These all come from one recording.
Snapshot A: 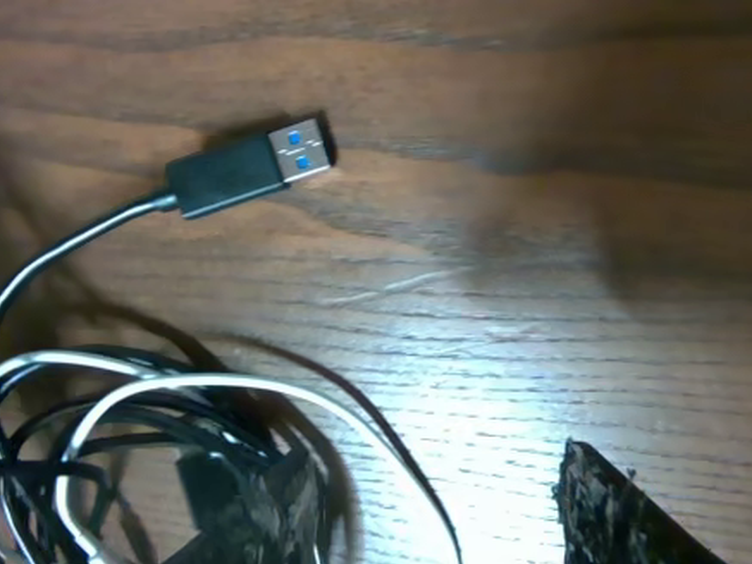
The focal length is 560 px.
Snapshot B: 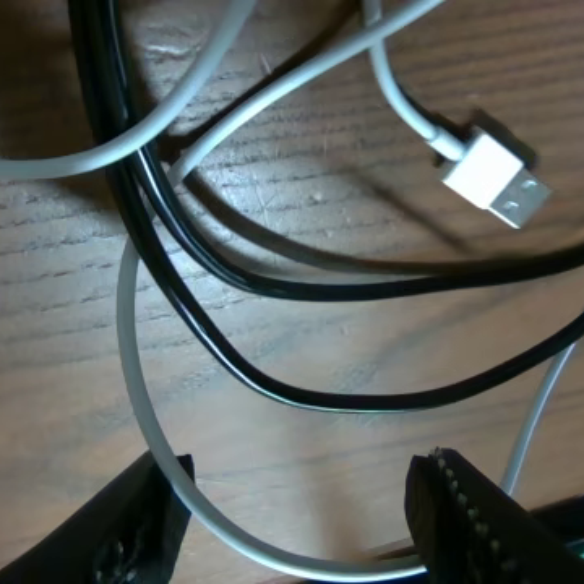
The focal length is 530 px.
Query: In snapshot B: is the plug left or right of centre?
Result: right
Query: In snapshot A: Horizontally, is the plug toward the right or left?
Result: left
